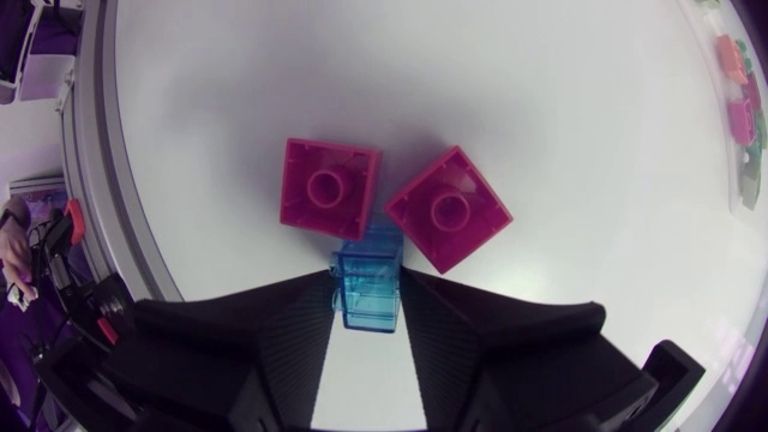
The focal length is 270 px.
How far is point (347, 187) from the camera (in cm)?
9.3
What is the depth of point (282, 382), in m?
0.046
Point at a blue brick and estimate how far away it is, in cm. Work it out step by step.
Position in the image: (369, 294)
Opposite edges: (334, 274), (399, 278)
Size in the image = √((399 − 334)² + (278 − 274)²) = 65 px
Physical size ≈ 2.2 cm
Depth = focal length × physical size ÷ size in the image = 270 × 2.2 ÷ 65 = 9.1 cm
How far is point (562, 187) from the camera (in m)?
0.097
